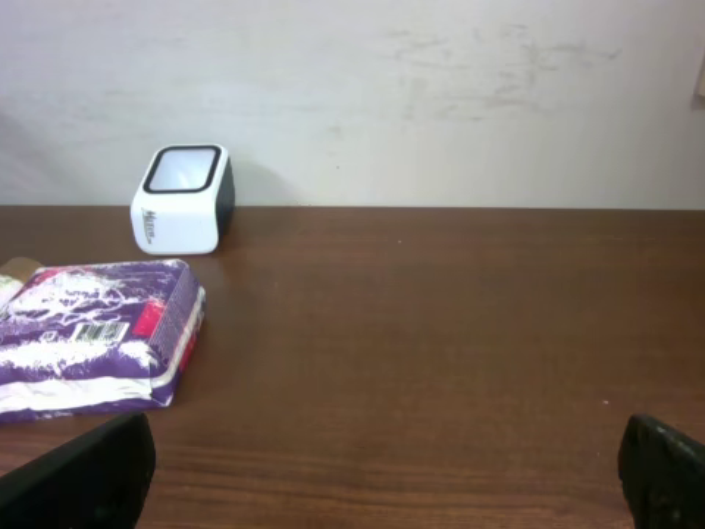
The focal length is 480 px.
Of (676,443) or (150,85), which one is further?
(150,85)

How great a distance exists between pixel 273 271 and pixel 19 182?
1.401ft

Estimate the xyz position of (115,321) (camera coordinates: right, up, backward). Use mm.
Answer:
(-159, -38, -330)

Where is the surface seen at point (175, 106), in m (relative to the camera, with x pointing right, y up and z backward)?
(-0.215, 0.193, -0.594)

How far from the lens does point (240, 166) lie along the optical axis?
2.053 ft

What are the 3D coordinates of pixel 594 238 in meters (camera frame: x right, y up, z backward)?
(0.278, 0.029, -0.529)

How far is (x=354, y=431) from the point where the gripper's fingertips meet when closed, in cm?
22.8

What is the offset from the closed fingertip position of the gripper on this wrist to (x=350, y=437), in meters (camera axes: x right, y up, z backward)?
(-0.007, -0.076, -0.211)

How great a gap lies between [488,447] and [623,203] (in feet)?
1.468

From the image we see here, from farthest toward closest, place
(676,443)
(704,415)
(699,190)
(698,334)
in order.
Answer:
(699,190), (698,334), (704,415), (676,443)

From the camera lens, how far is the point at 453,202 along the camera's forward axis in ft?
2.030

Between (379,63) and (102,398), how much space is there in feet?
1.418

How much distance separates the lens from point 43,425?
1.083 feet

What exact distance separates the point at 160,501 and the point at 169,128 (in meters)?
0.467

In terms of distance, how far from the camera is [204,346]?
394 millimetres

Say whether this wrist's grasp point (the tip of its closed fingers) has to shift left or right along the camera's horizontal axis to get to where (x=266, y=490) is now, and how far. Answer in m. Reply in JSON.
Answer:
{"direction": "left", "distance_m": 0.055}

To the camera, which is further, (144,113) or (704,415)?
(144,113)

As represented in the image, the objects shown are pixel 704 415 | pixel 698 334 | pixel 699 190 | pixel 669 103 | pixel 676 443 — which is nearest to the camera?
pixel 676 443

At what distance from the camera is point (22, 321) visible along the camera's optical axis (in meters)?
0.332

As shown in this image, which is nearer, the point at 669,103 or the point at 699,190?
the point at 669,103

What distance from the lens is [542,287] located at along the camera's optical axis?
17.52 inches

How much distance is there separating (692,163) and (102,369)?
657 millimetres

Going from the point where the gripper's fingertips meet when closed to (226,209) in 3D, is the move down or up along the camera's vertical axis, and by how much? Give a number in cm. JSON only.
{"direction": "up", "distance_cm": 10.0}

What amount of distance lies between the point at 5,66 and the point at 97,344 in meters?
0.473

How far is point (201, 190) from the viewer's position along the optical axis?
20.42 inches

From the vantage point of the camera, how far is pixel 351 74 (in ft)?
1.808

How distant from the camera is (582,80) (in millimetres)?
524
